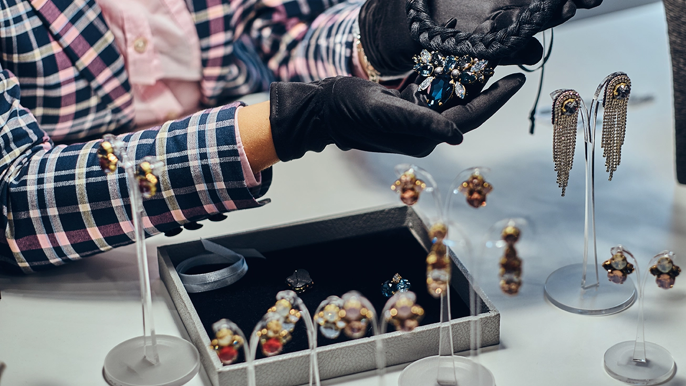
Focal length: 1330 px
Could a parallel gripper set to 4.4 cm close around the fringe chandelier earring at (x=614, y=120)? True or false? True.
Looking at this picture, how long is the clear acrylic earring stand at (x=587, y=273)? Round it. Approx. 19 cm.
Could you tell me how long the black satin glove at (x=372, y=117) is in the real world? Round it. Approx. 20 cm.
